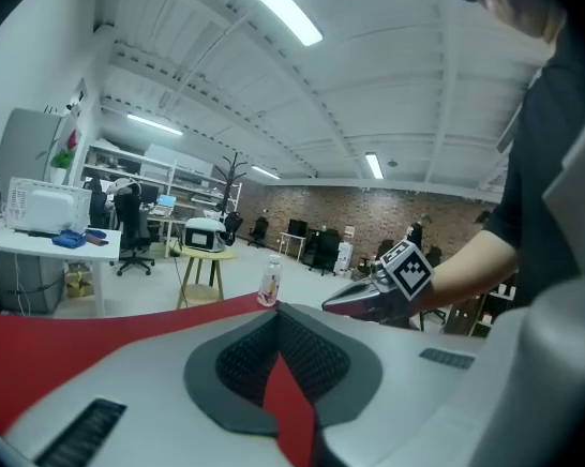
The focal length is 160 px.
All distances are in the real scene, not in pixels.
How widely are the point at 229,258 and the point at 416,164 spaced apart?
4170 mm

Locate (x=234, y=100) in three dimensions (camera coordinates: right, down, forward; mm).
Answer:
(-927, -2216, 2099)

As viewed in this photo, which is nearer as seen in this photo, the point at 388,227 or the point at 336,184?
the point at 388,227

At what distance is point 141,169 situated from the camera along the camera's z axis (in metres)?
3.22

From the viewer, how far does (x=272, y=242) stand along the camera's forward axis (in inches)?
215.45

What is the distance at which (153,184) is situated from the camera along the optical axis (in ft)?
9.29

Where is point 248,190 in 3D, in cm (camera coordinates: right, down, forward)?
(-178.1, -175.9, 622.8)

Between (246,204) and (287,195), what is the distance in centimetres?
180.8

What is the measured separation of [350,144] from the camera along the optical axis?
2.99 meters

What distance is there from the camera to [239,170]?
4888 mm

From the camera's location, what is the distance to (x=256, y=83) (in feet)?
5.66

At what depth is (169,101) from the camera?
1973mm

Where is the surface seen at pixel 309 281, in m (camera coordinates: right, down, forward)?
(0.357, 1.007, 3.358)

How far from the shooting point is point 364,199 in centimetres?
423.0

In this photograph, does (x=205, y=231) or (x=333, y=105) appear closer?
(x=205, y=231)

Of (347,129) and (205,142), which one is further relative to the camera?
(205,142)

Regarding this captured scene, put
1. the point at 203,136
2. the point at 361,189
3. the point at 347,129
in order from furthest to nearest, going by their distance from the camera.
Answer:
the point at 361,189, the point at 203,136, the point at 347,129

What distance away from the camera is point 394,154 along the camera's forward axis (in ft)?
9.73

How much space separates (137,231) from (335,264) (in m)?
4.18

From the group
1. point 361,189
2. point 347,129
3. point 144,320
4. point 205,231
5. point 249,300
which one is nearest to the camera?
point 144,320

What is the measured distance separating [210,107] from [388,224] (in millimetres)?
4626

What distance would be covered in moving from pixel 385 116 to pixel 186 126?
13.511 ft

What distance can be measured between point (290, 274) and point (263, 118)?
10.540ft
